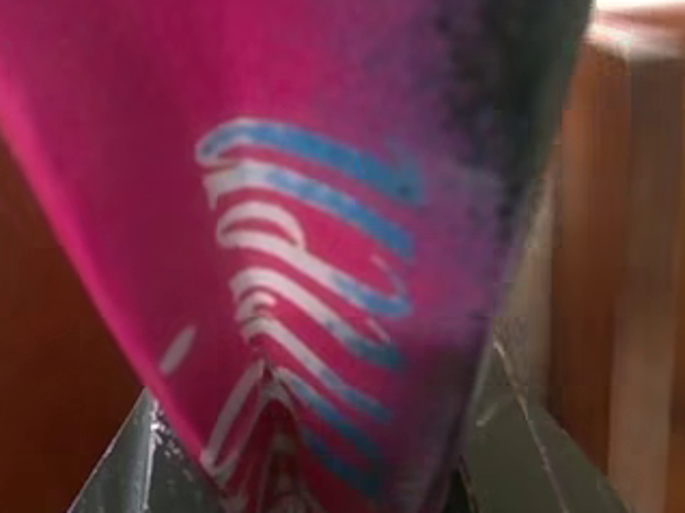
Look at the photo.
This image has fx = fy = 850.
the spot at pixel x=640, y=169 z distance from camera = 0.191 m
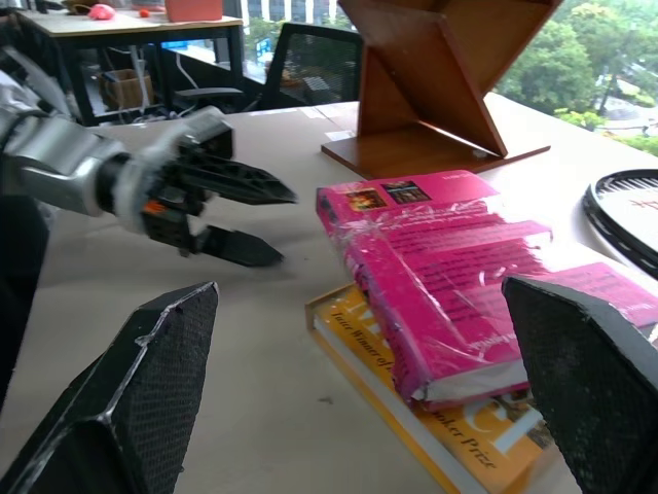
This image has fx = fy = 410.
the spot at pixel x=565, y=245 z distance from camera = 0.269 m
